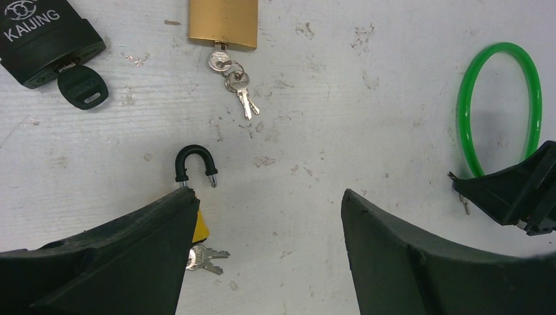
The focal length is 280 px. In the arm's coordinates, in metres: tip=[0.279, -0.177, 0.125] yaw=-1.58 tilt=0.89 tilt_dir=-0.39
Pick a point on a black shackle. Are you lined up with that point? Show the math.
Black shackle: pixel (193, 149)
Where the gripper would land if lowered vertically: (219, 171)
Error right in the image ≈ -0.021 m
Error up in the image ≈ 0.020 m
Image right, in the arm's axes = (cos(yaw), sin(yaw)) = (cos(-1.58), sin(-1.58)) = (-0.009, -1.000)
Image up, in the arm's axes = (-sin(yaw), cos(yaw)) = (1.000, -0.009)
Move = error right × image right + error up × image up = -0.021 × (-0.009, -1.000) + 0.020 × (1.000, -0.009) = (0.020, 0.021) m
Goal = tip + move = (0.279, -0.177) + (0.020, 0.021) = (0.299, -0.156) m
Length of the move = √(0.020² + 0.021²) = 0.029 m
Lined up (within 0.02 m)? 0.029 ≥ 0.02, so no
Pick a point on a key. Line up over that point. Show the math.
Key: pixel (236, 80)
Where the gripper would land if lowered vertically: (219, 171)
Error right in the image ≈ 0.016 m
Error up in the image ≈ 0.080 m
Image right, in the arm's axes = (cos(yaw), sin(yaw)) = (cos(-1.58), sin(-1.58)) = (-0.009, -1.000)
Image up, in the arm's axes = (-sin(yaw), cos(yaw)) = (1.000, -0.009)
Move = error right × image right + error up × image up = 0.016 × (-0.009, -1.000) + 0.080 × (1.000, -0.009) = (0.080, -0.017) m
Goal = tip + move = (0.279, -0.177) + (0.080, -0.017) = (0.359, -0.194) m
Length of the move = √(0.080² + (-0.017)²) = 0.082 m
Lined up before the move (within 0.02 m)? 0.082 ≥ 0.02, so no
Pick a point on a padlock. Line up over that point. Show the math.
Padlock: pixel (223, 19)
Where the gripper would land if lowered vertically: (219, 171)
Error right in the image ≈ 0.002 m
Error up in the image ≈ 0.125 m
Image right, in the arm's axes = (cos(yaw), sin(yaw)) = (cos(-1.58), sin(-1.58)) = (-0.009, -1.000)
Image up, in the arm's axes = (-sin(yaw), cos(yaw)) = (1.000, -0.009)
Move = error right × image right + error up × image up = 0.002 × (-0.009, -1.000) + 0.125 × (1.000, -0.009) = (0.125, -0.003) m
Goal = tip + move = (0.279, -0.177) + (0.125, -0.003) = (0.404, -0.180) m
Length of the move = √(0.125² + (-0.003)²) = 0.125 m
Lined up before the move (within 0.02 m)? 0.125 ≥ 0.02, so no
